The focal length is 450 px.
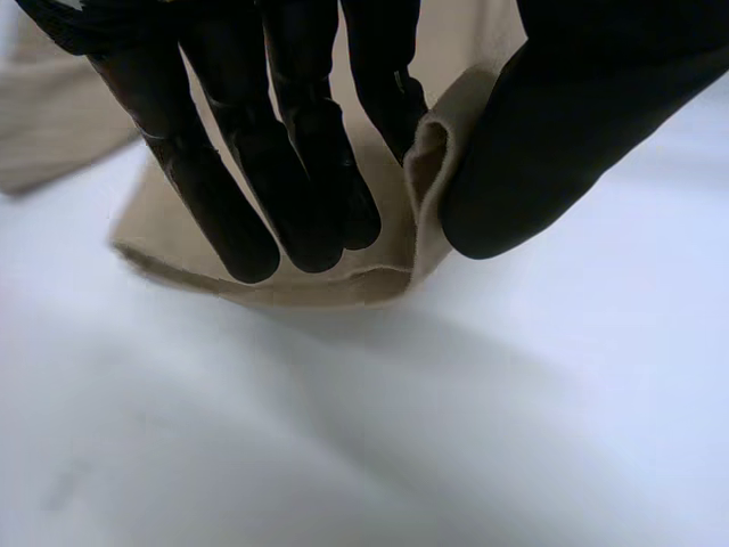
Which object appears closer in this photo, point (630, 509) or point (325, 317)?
point (630, 509)

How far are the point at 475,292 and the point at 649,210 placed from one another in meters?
0.088

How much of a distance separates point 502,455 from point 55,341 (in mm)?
255

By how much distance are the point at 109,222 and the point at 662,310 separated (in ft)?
1.039

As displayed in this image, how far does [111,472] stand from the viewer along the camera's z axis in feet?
0.720

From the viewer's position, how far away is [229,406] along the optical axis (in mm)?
216

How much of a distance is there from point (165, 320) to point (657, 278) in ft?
0.797

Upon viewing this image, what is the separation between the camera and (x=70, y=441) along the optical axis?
232 mm

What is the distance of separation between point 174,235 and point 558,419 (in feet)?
0.739

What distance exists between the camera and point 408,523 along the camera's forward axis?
0.177 meters

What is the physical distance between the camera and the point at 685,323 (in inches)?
7.09

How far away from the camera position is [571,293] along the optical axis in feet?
0.644

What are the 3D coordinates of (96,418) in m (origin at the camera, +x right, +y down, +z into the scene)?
(-0.142, 0.074, 0.233)

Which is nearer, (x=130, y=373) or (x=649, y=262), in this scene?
(x=649, y=262)

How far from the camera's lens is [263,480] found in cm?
19.9

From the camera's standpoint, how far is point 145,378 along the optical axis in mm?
234

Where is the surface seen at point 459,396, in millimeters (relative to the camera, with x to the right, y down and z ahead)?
(40, 51, 191)

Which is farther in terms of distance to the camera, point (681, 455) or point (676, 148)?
point (676, 148)

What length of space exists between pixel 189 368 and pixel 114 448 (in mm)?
54

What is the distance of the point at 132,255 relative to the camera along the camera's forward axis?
0.898 feet

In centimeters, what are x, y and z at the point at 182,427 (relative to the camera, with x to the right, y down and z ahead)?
(-9.0, 7.4, 21.8)
